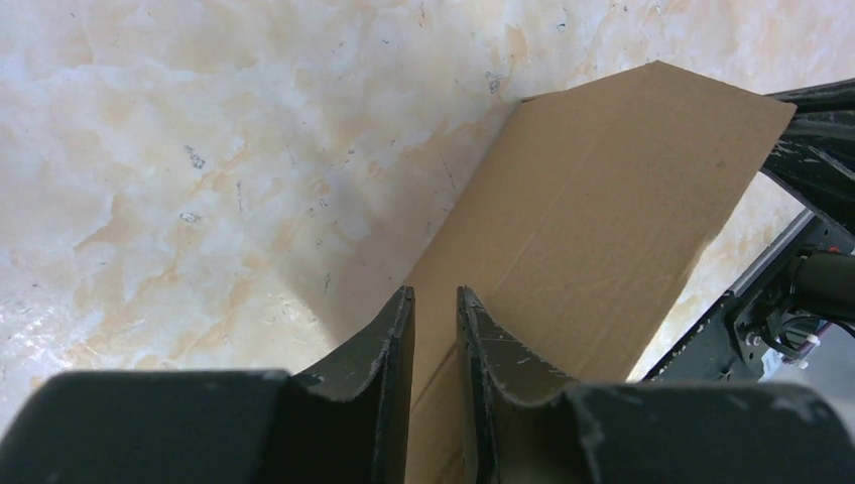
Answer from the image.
In the gripper's forward direction, the gap from the tips to the box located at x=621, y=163 measures 0.039 meters.
The lateral offset of the box from the gripper fingertips is 0.066 meters to the right.
